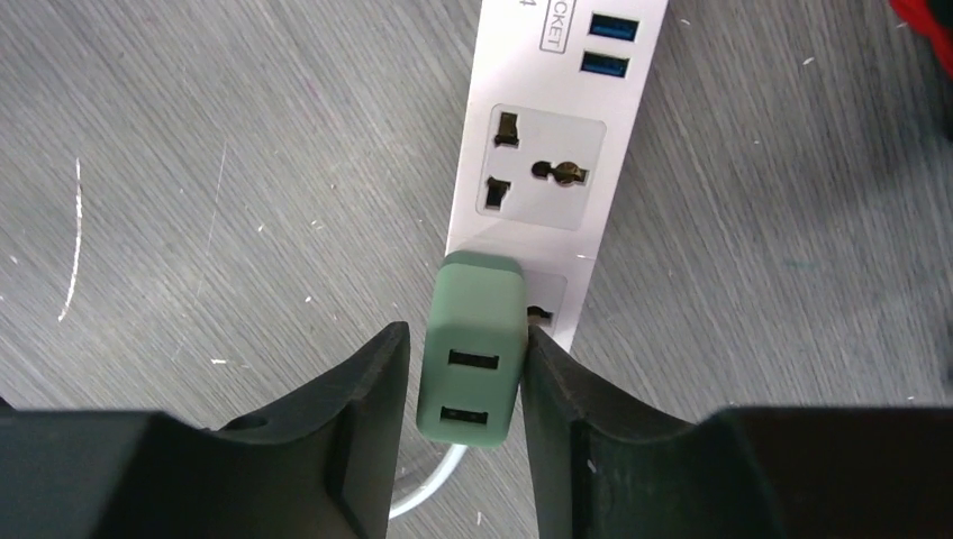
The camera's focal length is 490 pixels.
1. width of the plug seen at (478,326) less than 0.048 m?
Yes
2. From the plug seen at (478,326), in which camera directions and by how much does the white power strip seen at (564,49) lie? Left/right, up/down, forward/back please.
Right by 0.02 m, up by 0.07 m and forward by 0.01 m
